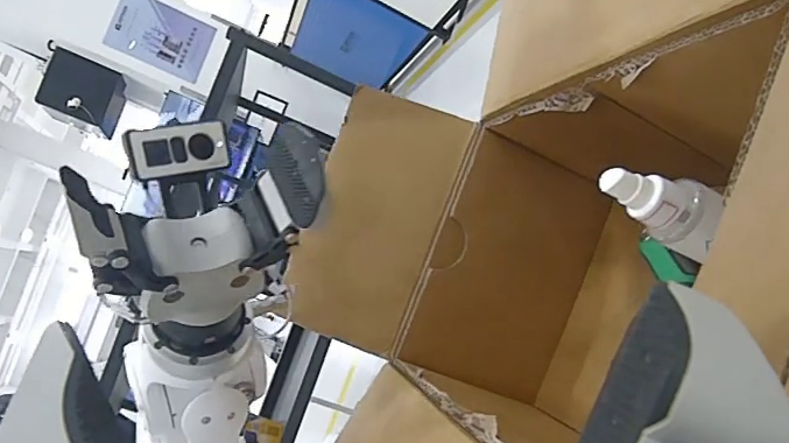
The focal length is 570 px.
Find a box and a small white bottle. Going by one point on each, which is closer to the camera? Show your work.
Box: pixel (667, 36), depth ~ 27.9 cm
Small white bottle: pixel (677, 212), depth ~ 30.9 cm
Compare the depths: 27.9 < 30.9
Answer: box
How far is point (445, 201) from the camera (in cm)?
50.6
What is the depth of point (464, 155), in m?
0.506
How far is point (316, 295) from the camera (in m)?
0.523
